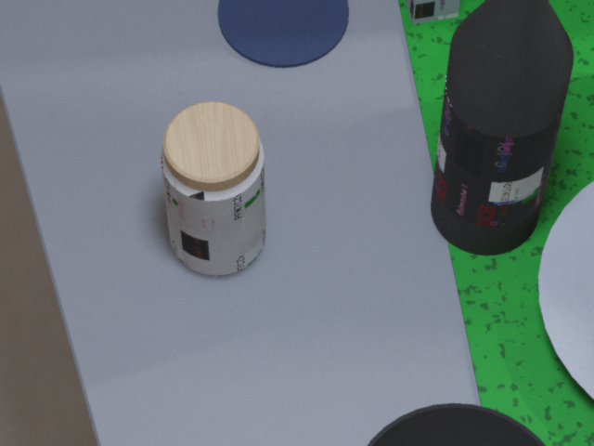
For a two-finger grasp, how wide is the jar in meters? Format: JSON -> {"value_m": 0.064}
camera to the jar distance pls
Give it in meters. Format: JSON -> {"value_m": 1.170}
